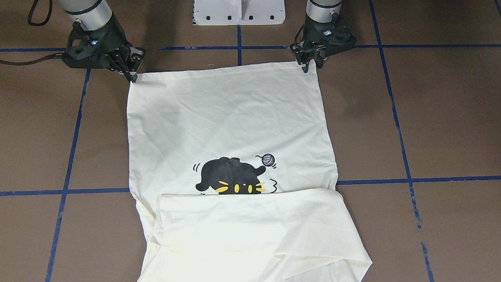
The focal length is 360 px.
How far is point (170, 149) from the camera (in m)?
0.859
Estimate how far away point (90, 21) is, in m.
0.667
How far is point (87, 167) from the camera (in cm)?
83.9
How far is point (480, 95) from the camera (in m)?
0.972
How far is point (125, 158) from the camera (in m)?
0.845
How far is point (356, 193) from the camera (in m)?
0.841
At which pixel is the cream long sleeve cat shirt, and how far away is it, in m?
(245, 218), 0.799 m
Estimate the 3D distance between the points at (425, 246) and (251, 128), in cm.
48.1
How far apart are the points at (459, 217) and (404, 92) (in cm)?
34.5
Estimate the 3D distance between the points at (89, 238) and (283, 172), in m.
0.449
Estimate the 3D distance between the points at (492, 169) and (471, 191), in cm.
9.1
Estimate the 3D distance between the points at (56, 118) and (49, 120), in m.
0.016
